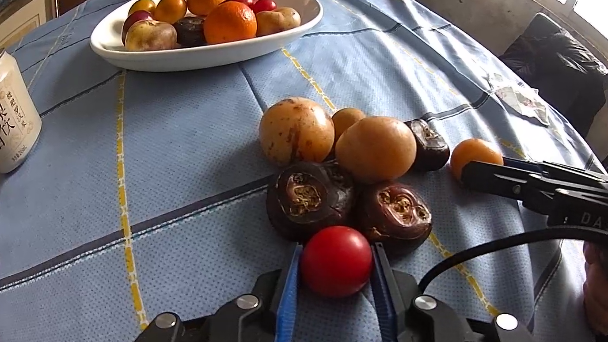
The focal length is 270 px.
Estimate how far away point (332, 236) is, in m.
0.11
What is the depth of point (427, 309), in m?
0.07
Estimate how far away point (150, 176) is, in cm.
13.5
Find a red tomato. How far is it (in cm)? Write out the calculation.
Location: (336, 262)
Edges: (300, 262), (373, 262)
Size in the image = 373 - 300 = 73 px
Real size ~ 3.0 cm
Distance from the camera = focal length * real size / size in the image = 270 * 3.0 / 73 = 11.1 cm
